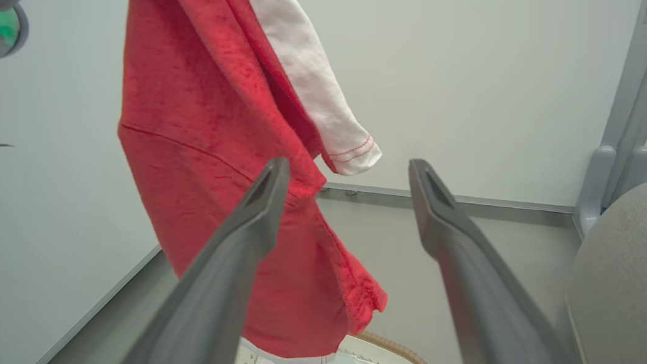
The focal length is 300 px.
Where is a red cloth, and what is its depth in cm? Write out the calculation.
Location: (215, 118)
Edge pixels: (136, 181), (304, 110)
Span in the image = sqrt((304 - 136)^2 + (181 - 110)^2) = 182 px
Real span ≈ 9.9 cm
Depth = focal length * real span / span in the image = 300 * 9.9 / 182 = 16.3 cm
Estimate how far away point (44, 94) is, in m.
0.50
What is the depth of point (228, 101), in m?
0.15
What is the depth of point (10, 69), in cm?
45.4
